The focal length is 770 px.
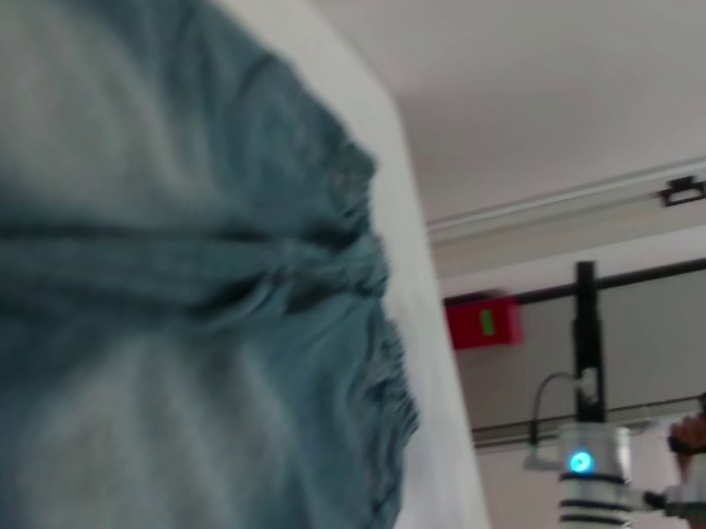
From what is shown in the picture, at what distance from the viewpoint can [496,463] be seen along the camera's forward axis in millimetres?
2588

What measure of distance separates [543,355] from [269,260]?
2.359 meters

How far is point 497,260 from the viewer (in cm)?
188.7

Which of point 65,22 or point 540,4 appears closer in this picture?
point 65,22

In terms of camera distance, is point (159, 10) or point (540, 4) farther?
point (540, 4)

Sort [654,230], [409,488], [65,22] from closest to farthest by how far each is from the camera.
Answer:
[65,22] → [409,488] → [654,230]

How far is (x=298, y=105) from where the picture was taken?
0.516 m

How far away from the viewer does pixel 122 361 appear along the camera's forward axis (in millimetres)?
276

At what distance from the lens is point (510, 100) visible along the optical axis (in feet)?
3.215

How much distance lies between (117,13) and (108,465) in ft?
0.636

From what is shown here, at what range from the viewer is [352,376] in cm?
48.8

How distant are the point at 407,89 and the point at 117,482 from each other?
71.0 cm

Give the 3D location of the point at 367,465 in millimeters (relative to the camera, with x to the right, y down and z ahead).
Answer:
(9, 126, 486)

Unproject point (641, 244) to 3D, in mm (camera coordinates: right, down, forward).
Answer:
(667, -47, 1830)

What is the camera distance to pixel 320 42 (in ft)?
2.214

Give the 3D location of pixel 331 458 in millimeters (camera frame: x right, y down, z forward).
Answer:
(-12, 108, 434)

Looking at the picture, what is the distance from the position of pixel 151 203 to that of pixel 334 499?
19.8 cm

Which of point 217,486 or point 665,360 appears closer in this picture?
point 217,486

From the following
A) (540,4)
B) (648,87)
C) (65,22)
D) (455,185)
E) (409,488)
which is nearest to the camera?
(65,22)

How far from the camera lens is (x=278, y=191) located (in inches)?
17.95

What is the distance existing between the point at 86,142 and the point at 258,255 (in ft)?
0.263

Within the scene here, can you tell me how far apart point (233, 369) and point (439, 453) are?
42.5 cm

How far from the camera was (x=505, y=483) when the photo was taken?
2.572 metres
